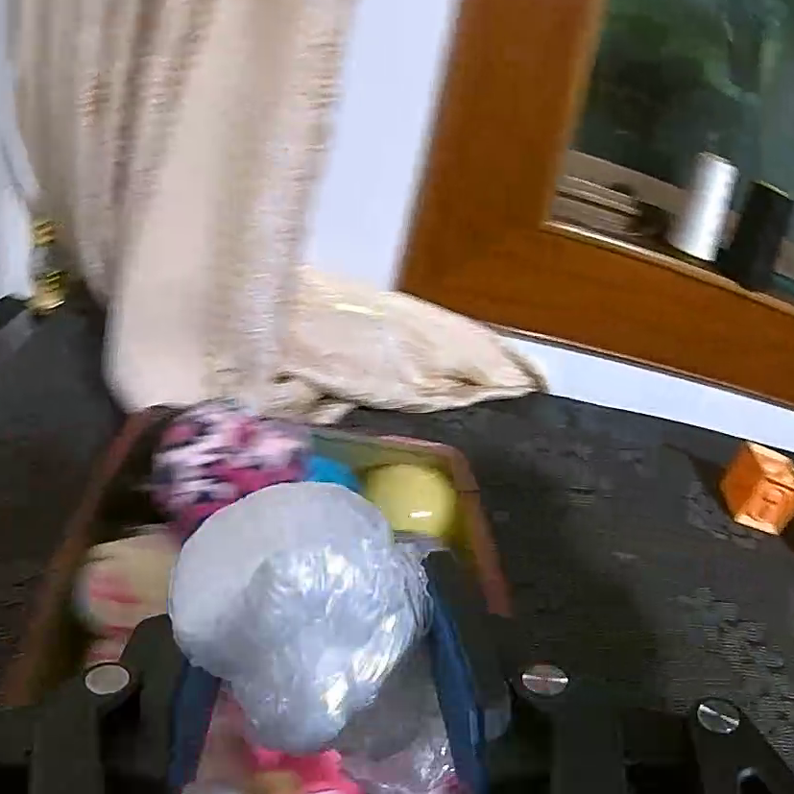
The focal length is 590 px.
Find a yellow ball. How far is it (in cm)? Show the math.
Location: (418, 498)
Opposite edges: (363, 490), (455, 506)
Apparent span = sqrt((455 - 363)**2 + (506 - 490)**2) = 93 px
Real span ~ 4.7 cm
Distance = focal length * real span / apparent span = 590 * 4.7 / 93 = 29.8 cm
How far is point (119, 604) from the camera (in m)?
0.198
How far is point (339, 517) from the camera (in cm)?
10.1
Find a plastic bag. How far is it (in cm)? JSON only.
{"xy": [296, 598], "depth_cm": 9.0}
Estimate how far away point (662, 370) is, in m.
0.533
